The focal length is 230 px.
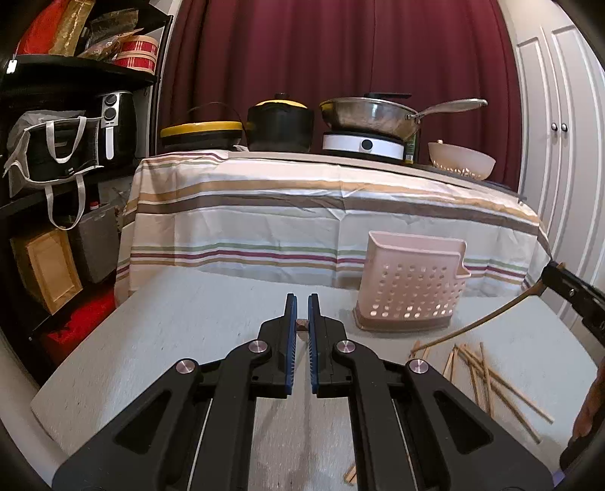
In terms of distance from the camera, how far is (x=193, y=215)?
53.8cm

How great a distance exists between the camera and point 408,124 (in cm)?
53.3

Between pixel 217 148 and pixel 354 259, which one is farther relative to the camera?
pixel 217 148

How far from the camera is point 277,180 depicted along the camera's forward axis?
49.7 centimetres

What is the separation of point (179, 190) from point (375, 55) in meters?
0.966

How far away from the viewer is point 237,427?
0.131ft

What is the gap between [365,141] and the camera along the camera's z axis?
54.2 cm

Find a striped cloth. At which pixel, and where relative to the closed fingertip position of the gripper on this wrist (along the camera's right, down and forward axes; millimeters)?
(303,212), offset (2, -105, 380)

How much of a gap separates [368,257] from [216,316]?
10.04 inches

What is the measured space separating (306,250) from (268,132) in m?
0.365

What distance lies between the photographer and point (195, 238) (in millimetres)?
547

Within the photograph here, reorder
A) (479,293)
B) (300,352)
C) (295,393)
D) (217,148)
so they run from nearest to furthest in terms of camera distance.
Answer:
(295,393) → (300,352) → (479,293) → (217,148)

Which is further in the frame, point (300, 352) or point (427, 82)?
point (427, 82)

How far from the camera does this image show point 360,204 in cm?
48.7

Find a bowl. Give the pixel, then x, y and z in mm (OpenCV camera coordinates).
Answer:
[461,164], at (438, -218, 505)

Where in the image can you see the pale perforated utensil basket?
(412, 287)

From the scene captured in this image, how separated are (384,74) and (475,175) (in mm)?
626

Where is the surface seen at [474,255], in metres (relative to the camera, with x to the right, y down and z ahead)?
(0.447, 0.029, 0.487)

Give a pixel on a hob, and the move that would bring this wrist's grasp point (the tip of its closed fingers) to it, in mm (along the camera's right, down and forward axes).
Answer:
(363, 145), offset (157, -286, 417)

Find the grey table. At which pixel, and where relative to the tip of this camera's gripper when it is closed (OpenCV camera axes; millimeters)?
[170, 340], offset (-192, 106, 149)

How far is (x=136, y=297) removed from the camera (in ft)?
1.164

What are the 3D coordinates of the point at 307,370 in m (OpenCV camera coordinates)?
(0.006, 0.160, 0.265)
